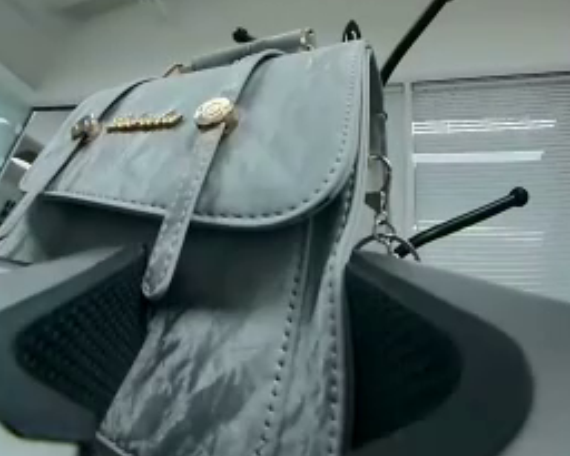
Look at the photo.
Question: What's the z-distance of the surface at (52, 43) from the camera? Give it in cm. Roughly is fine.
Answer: ~247 centimeters.

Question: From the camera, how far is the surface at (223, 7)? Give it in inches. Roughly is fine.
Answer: ~79 inches.

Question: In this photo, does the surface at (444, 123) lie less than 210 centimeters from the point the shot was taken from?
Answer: Yes.

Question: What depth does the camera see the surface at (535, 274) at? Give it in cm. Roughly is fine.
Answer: ~121 centimeters.

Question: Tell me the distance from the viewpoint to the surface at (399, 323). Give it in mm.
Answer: ~79 millimeters.

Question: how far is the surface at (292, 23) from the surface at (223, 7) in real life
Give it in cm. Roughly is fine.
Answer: ~64 centimeters.

